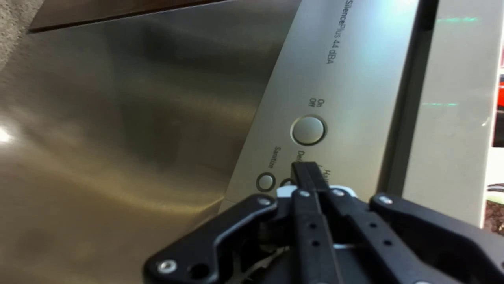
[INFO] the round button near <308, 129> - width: 20 mm
